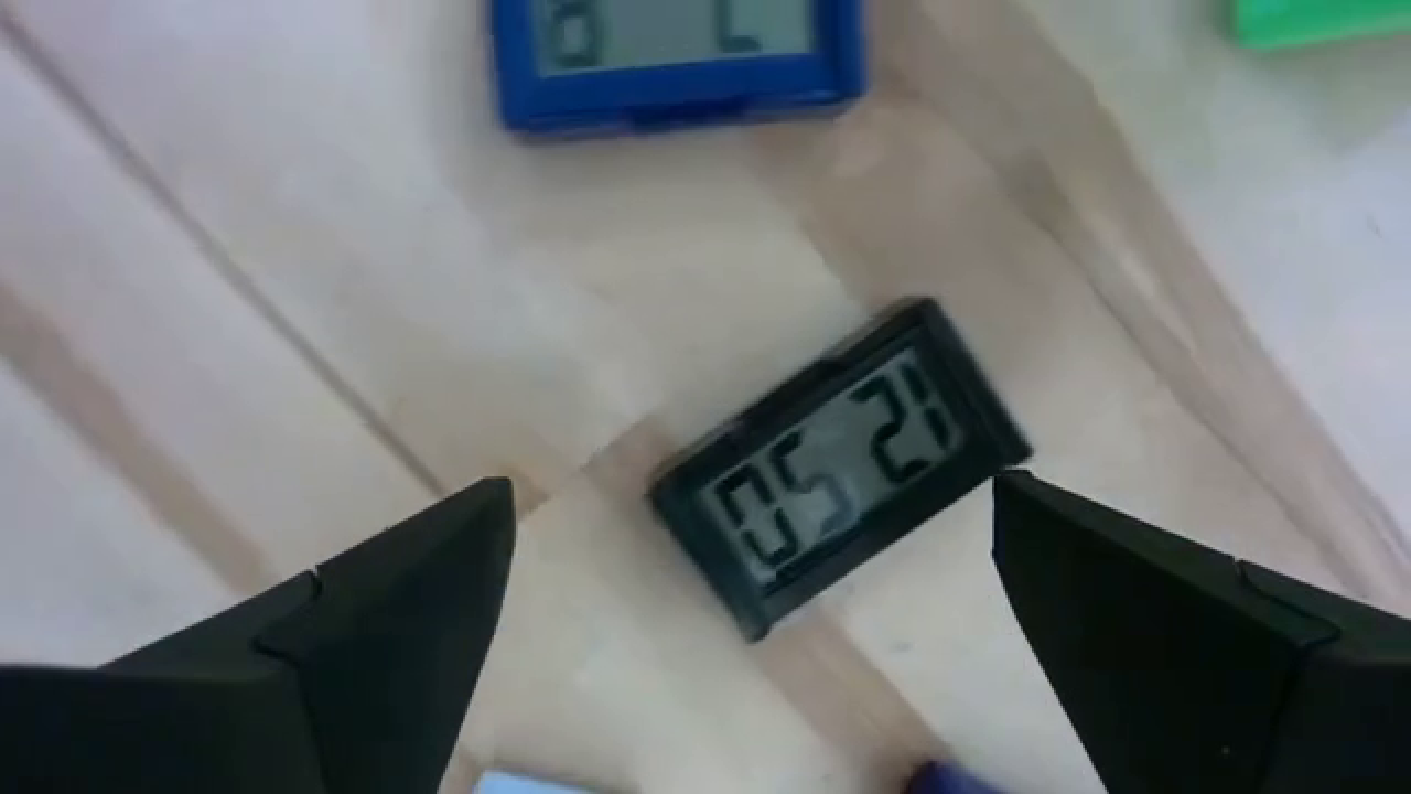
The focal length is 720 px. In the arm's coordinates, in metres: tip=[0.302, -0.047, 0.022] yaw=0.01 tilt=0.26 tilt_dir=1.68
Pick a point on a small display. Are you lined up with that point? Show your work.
Small display: at (869, 442)
Spot straight below the gripper: (762, 479)
Offset right in the picture ≈ 0.019 m
Offset up in the picture ≈ 0.008 m
Picture right, in the arm's axes = (cos(yaw), sin(yaw)) = (cos(0.01), sin(0.01)) = (1.000, 0.010)
Picture up, in the arm's axes = (-sin(yaw), cos(yaw)) = (-0.010, 1.000)
Move = offset right × picture right + offset up × picture up = 0.019 × (1.000, 0.010) + 0.008 × (-0.010, 1.000) = (0.019, 0.008) m
Goal = tip + move = (0.302, -0.047) + (0.019, 0.008) = (0.321, -0.039) m
Distance to move = √(0.019² + 0.008²) = 0.021 m
Lined up (within 0.02 m)? 0.021 ≥ 0.02, so no
